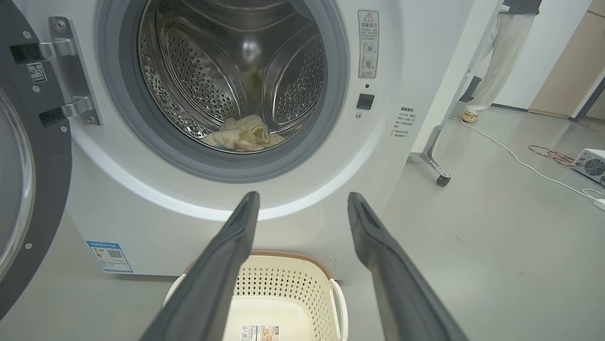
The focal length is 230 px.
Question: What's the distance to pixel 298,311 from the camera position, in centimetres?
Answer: 51.7 centimetres.

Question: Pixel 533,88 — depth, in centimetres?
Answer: Looks like 320.9 centimetres.

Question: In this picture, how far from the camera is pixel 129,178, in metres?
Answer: Roughly 0.372 metres from the viewpoint.

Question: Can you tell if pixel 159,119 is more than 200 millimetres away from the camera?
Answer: yes

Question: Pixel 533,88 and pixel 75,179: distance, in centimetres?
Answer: Straight line: 486.0 centimetres.

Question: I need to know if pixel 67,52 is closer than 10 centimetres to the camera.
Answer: no

